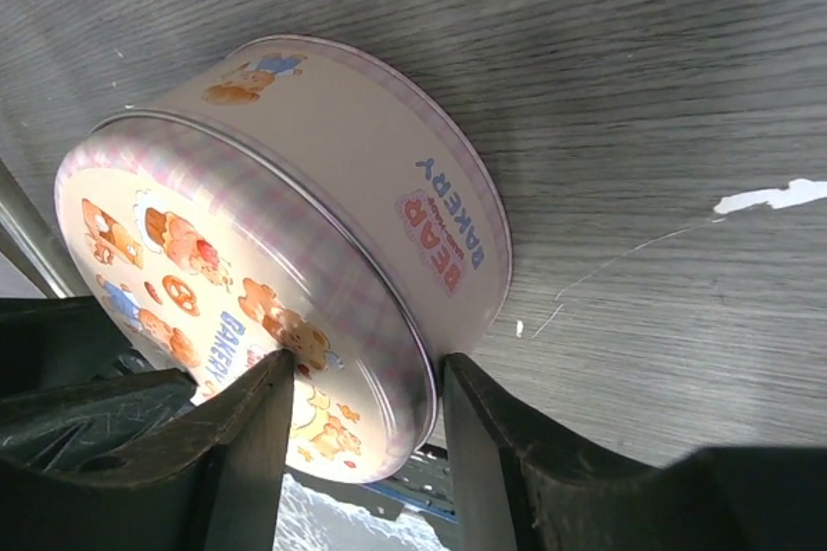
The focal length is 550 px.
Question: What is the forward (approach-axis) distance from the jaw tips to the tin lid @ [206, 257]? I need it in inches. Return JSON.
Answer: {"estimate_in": 0.4}

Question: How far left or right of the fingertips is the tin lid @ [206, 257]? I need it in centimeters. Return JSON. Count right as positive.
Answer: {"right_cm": -4.0}

